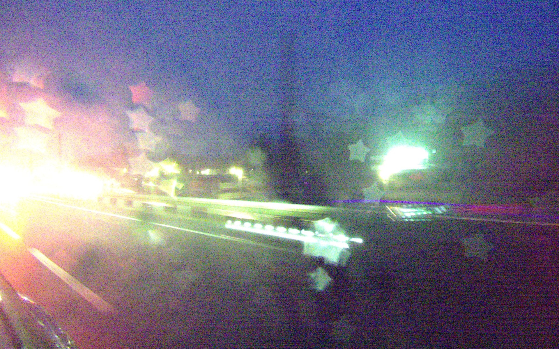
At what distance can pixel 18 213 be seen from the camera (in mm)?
13360

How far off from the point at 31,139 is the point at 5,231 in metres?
7.84

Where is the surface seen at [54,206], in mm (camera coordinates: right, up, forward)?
(-12812, -1877, 16842)

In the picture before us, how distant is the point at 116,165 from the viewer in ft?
227

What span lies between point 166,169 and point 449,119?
131 ft

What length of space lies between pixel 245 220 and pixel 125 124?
24.6 meters

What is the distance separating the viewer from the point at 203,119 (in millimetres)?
2737

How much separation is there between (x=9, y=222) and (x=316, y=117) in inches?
561

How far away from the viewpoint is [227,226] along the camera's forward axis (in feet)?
83.0

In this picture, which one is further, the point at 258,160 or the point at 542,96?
the point at 258,160

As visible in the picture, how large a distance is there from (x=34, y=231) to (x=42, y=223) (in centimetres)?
207

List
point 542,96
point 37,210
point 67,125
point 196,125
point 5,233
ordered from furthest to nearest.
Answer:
point 542,96 > point 37,210 > point 5,233 > point 67,125 > point 196,125

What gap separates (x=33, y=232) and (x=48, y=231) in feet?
1.26

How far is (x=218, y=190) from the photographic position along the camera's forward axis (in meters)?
59.9

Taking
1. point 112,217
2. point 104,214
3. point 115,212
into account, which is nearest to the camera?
point 112,217

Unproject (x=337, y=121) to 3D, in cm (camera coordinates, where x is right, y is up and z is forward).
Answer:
(390, 318, 1810)

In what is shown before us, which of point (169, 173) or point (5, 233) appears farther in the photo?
point (169, 173)

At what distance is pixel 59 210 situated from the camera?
1494 cm

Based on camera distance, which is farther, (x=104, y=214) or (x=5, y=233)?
(x=104, y=214)

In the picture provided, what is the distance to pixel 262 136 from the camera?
168ft

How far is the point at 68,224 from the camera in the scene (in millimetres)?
9659

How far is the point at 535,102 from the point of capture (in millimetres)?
18090

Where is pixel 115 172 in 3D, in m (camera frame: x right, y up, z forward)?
(-38.22, 0.16, 69.48)
